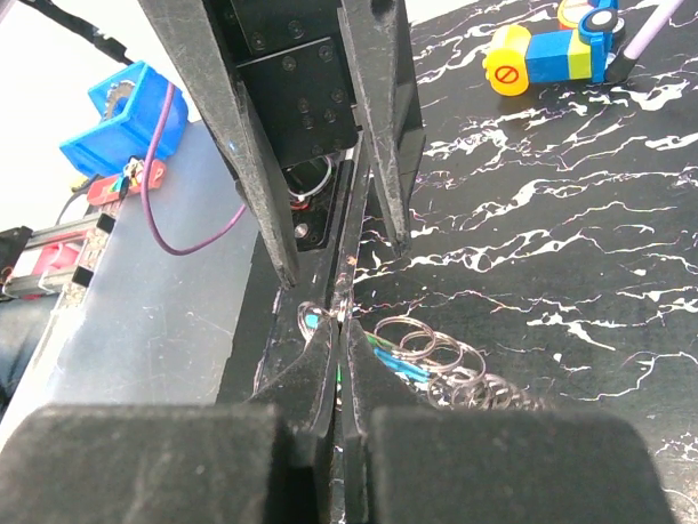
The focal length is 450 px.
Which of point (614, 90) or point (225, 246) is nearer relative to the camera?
point (614, 90)

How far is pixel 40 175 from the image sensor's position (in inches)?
77.49

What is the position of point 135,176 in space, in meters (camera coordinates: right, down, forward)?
(-0.388, -0.156, 0.809)

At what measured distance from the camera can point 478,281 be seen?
0.406 metres

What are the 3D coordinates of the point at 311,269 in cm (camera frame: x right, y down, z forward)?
(-4.4, 0.9, 52.1)

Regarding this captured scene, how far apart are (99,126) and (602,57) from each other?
29.51 inches

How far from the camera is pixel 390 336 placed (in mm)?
426

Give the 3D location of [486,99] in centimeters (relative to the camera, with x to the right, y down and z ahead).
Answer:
(15.3, -18.1, 50.2)

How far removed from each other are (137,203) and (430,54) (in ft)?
1.851

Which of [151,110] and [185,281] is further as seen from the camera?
[151,110]

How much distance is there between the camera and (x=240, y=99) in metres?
0.152

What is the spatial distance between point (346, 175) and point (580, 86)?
0.891 feet

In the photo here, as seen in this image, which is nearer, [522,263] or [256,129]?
[256,129]

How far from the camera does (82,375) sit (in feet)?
2.147

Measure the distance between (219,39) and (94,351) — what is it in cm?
65.4

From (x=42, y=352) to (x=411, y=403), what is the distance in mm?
859

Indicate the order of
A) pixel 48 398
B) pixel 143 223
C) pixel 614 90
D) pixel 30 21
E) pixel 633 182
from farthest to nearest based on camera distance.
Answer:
1. pixel 30 21
2. pixel 143 223
3. pixel 48 398
4. pixel 614 90
5. pixel 633 182

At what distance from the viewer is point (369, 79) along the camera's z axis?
0.143 m

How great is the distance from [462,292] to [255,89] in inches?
11.36

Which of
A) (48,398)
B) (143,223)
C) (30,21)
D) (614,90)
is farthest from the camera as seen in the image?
(30,21)

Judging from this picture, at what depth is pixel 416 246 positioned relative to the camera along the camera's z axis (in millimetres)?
459

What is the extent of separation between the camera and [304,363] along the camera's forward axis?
10.1cm

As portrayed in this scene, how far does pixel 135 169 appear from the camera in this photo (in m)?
0.812
